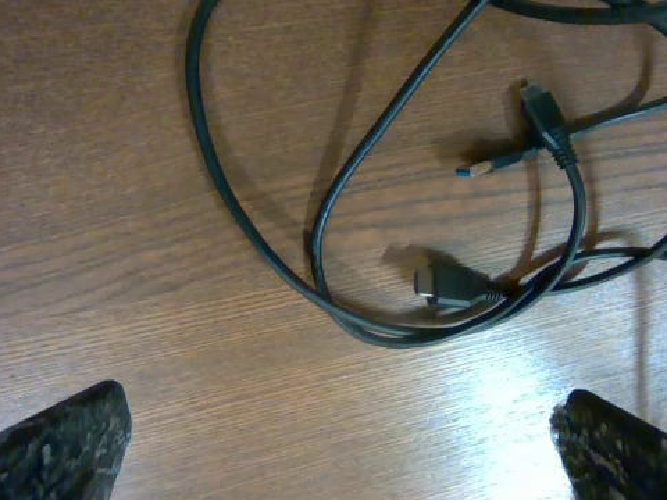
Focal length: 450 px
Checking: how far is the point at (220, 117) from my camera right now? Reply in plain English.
The range from the camera to the point at (220, 117) is 8 inches.
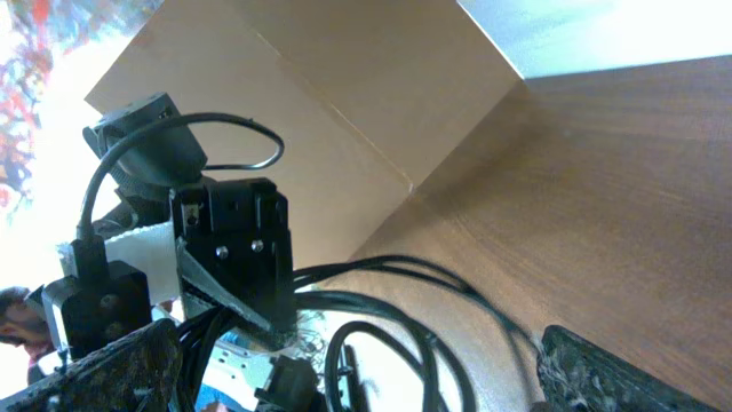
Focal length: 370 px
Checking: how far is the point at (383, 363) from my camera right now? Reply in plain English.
The range from the camera to the point at (383, 363) is 25 inches.
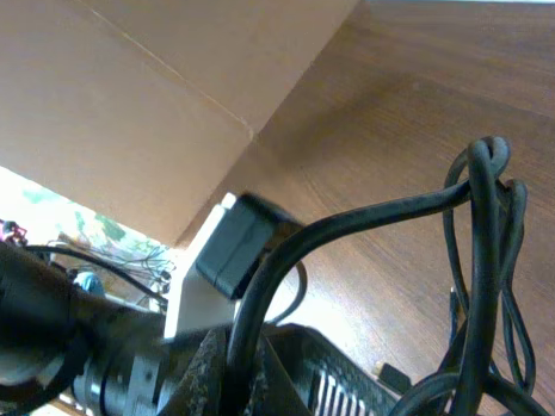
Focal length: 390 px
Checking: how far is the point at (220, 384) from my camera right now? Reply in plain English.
The range from the camera to the point at (220, 384) is 3 inches.
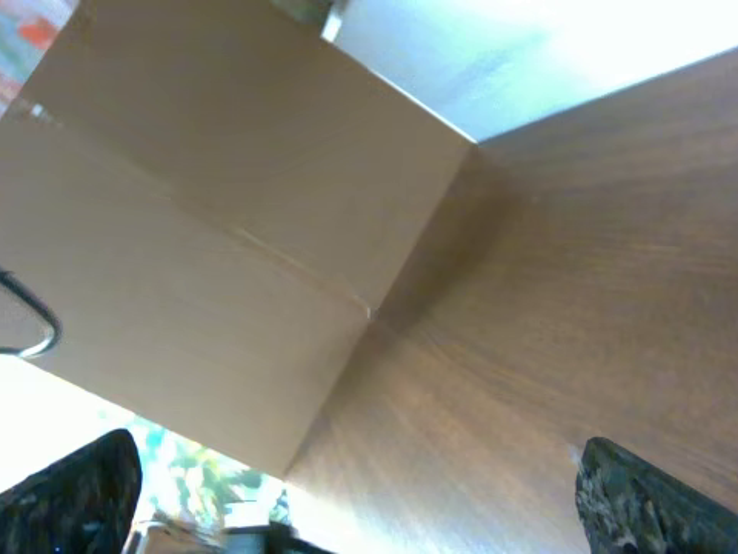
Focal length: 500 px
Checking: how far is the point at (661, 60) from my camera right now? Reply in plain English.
The range from the camera to the point at (661, 60) is 23 inches.
